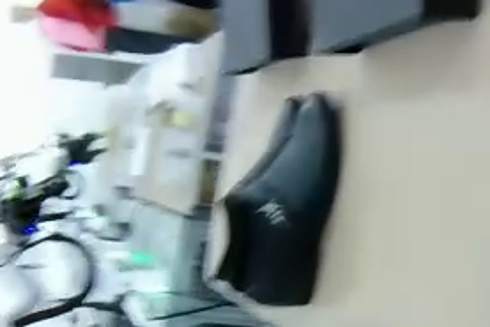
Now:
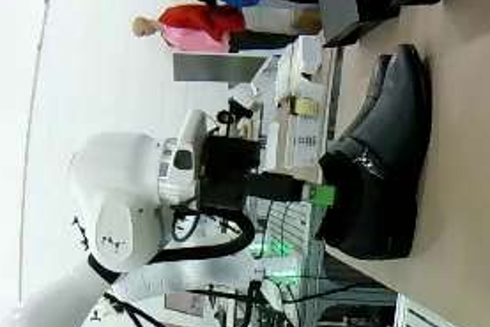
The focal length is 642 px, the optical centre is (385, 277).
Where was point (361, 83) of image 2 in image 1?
[263, 119]
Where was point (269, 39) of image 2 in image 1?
[143, 38]
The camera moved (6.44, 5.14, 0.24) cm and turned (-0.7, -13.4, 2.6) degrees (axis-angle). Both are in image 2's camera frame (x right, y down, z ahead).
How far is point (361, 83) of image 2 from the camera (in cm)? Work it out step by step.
In image 1: (263, 119)
Lens distortion: too large to triangulate
Depth by eye ≈ 104.2 cm
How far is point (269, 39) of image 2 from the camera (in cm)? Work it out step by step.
In image 1: (143, 38)
Lens distortion: too large to triangulate
Depth by eye ≈ 482.6 cm
